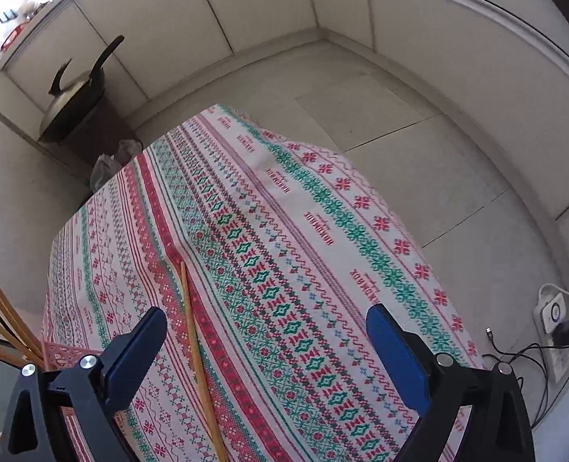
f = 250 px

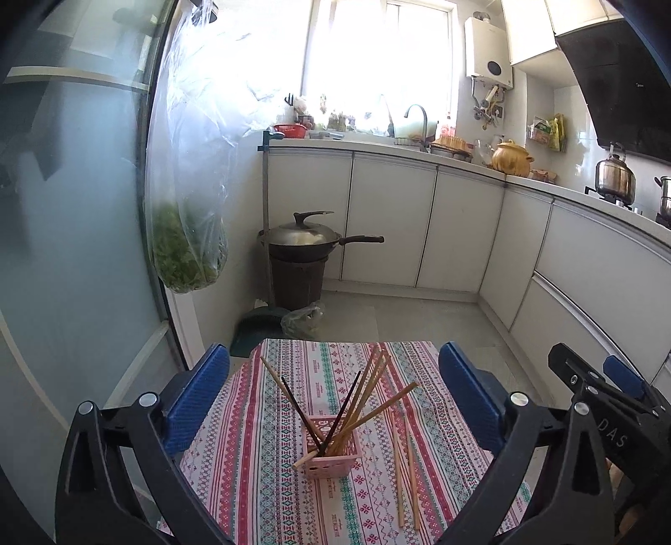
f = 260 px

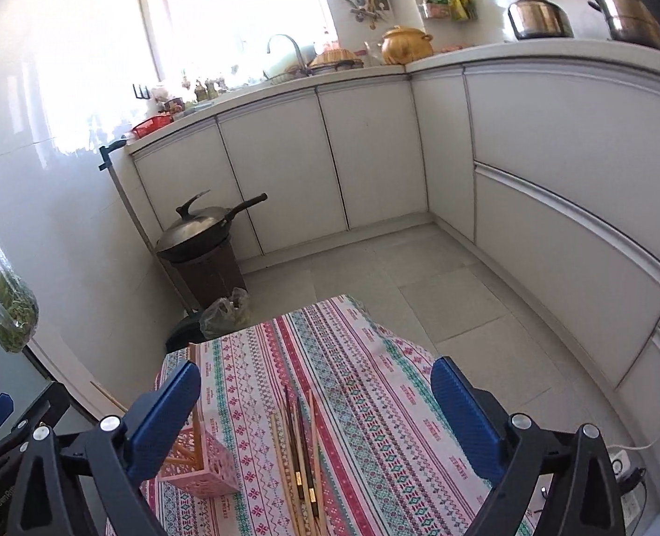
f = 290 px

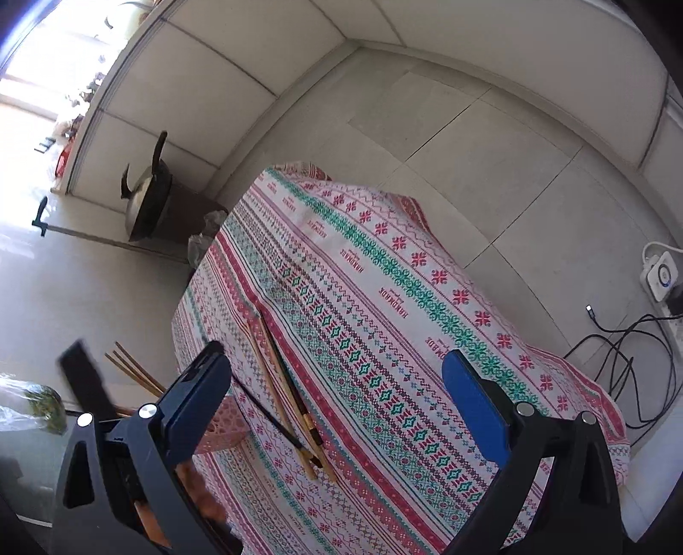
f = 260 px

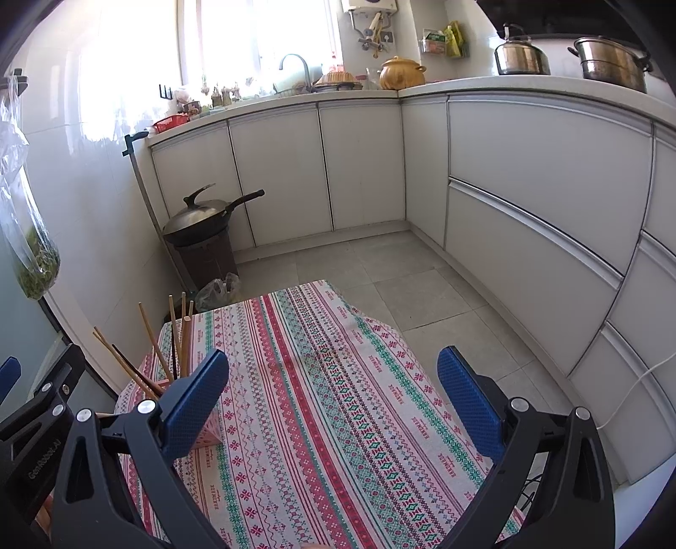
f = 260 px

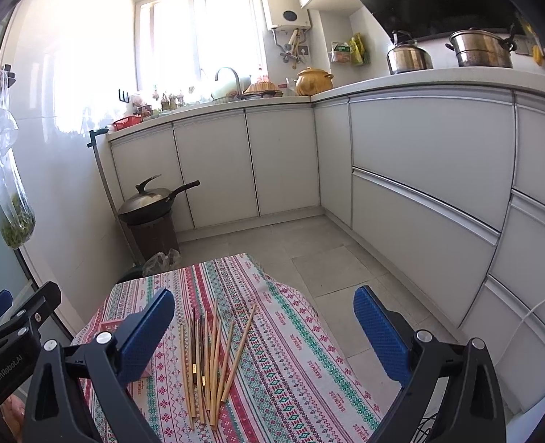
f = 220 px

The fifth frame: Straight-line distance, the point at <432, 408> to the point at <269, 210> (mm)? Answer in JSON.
{"result_mm": 1106}

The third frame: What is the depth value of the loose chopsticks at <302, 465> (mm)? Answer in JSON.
{"result_mm": 323}

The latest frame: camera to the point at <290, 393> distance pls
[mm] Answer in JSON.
{"result_mm": 272}

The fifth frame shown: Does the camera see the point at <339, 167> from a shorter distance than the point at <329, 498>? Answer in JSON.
{"result": false}

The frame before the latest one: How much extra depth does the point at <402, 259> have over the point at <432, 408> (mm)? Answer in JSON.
{"result_mm": 862}

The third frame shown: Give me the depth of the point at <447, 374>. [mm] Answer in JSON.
{"result_mm": 96}

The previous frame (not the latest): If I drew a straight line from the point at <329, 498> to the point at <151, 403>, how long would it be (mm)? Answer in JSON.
{"result_mm": 303}

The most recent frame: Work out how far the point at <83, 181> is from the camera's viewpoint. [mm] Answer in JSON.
{"result_mm": 719}

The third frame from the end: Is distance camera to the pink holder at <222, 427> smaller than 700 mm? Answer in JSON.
{"result": true}

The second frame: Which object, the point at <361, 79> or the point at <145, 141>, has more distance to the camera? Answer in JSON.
{"result": "point at <361, 79>"}

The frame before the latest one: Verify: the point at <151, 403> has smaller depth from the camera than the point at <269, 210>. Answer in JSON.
{"result": true}

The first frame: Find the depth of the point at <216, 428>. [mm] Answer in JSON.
{"result_mm": 164}

